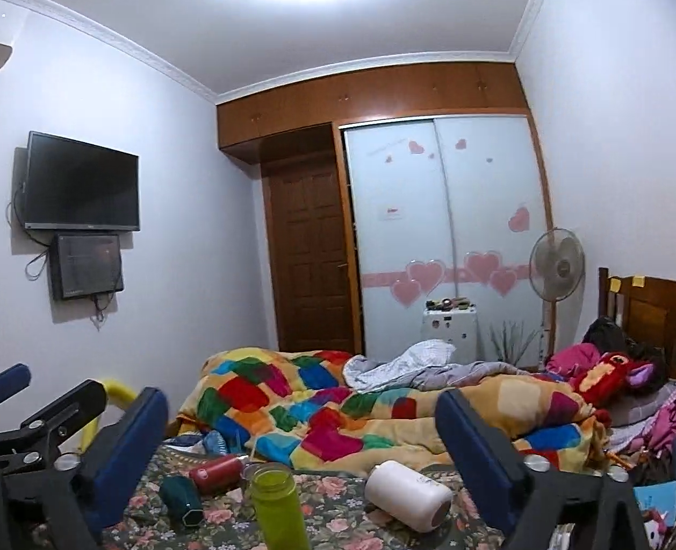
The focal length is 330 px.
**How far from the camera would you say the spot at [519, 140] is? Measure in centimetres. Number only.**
208.3

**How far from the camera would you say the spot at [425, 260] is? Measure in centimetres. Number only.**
231.6

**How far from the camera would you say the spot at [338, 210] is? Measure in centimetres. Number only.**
302.0

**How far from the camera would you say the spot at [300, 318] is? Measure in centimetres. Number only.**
316.3

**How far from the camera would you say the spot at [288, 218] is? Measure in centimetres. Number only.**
314.7

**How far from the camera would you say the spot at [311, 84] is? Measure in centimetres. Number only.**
237.0

